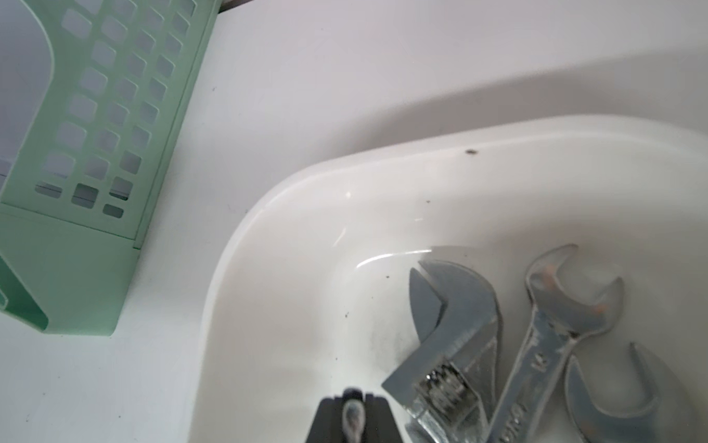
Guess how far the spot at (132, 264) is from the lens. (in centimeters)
25.5 cm.
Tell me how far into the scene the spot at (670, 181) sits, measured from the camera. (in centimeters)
9.2 cm.
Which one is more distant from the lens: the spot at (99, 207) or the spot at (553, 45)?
The spot at (99, 207).
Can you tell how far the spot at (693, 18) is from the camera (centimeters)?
14.2 cm.
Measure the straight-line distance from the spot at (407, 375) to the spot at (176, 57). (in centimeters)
27.4 cm.
